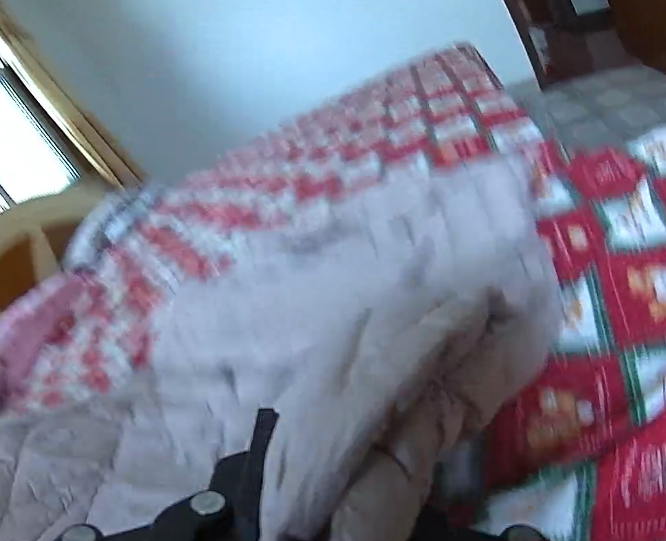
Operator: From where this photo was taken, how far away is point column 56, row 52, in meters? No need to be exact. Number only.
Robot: 2.15
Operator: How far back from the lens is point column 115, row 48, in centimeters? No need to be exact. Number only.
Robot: 221
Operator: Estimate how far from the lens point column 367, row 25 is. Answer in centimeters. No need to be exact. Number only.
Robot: 209
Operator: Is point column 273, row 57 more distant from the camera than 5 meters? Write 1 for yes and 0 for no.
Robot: 0
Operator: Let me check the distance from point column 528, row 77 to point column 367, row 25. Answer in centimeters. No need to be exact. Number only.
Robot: 96
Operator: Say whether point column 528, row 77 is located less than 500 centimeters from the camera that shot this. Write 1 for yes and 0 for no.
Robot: 1
